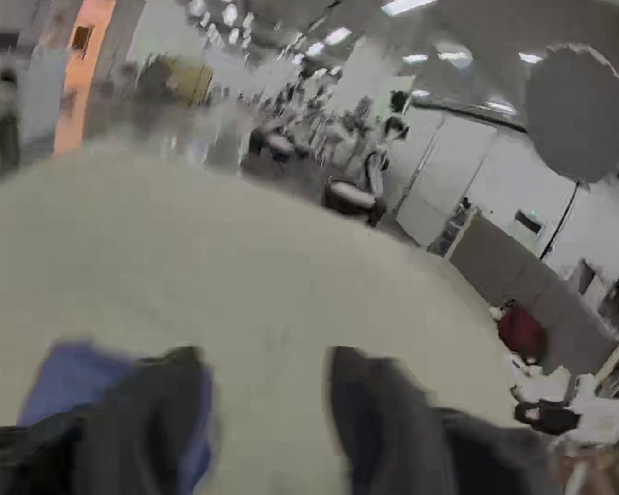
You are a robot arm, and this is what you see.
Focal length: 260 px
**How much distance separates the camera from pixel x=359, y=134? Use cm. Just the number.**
244.1

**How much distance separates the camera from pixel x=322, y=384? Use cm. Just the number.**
40.0

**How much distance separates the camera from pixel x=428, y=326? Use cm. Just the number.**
74.4

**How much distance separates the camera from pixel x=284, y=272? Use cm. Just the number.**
63.5

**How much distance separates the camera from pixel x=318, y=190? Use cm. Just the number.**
357.8

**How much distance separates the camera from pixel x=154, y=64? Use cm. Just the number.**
446.7

